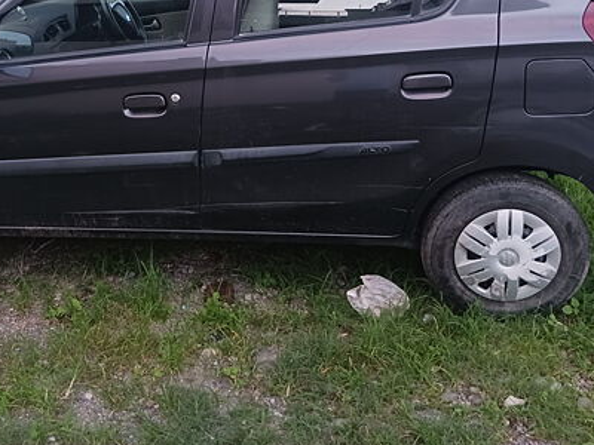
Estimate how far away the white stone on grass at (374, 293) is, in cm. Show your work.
Endpoints: (345, 295), (408, 295)
Real size ≈ 26.2 cm
Size in the image = 408 - 345 = 63 px
Focal length ≈ 790 px
Depth = focal length × real size / size in the image = 790 × 26.2 / 63 = 328.5 cm
